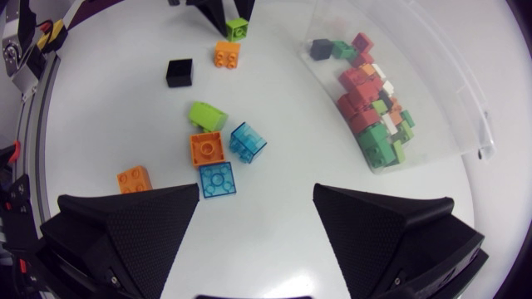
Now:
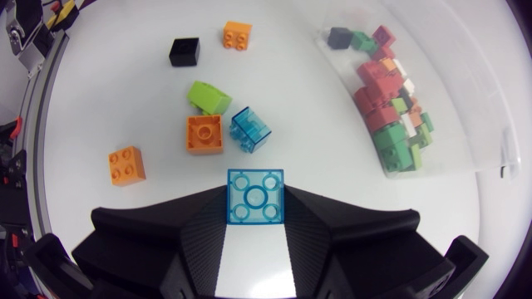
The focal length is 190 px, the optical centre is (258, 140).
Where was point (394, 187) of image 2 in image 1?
[382, 181]
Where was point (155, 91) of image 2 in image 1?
[155, 112]
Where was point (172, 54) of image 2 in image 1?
[169, 76]
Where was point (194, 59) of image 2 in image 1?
[189, 79]
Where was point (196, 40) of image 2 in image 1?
[190, 61]
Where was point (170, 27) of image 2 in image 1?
[162, 49]
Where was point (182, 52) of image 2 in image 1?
[178, 74]
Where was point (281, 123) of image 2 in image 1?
[273, 133]
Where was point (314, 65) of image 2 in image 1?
[299, 77]
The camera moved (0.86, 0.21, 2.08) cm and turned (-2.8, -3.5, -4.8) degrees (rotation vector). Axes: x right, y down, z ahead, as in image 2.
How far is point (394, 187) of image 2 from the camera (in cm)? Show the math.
Same point in image 1: (382, 181)
Lens distortion: too large to triangulate
Depth ≈ 19.4 cm
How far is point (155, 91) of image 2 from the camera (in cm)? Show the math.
Same point in image 1: (155, 112)
Lens distortion: too large to triangulate
Depth ≈ 19.0 cm
